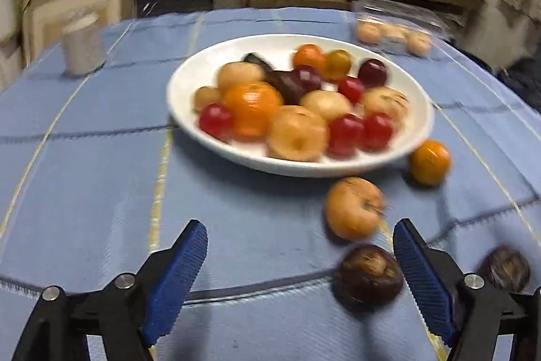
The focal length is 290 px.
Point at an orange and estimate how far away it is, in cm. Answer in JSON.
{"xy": [254, 102], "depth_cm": 21.4}
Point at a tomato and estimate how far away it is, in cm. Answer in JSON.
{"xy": [378, 125], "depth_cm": 22.7}
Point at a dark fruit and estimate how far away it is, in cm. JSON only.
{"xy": [368, 278], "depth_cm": 13.9}
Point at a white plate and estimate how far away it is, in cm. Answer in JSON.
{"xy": [197, 72], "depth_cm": 28.3}
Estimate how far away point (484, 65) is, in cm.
138.5
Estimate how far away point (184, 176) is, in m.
0.21
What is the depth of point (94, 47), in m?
0.31
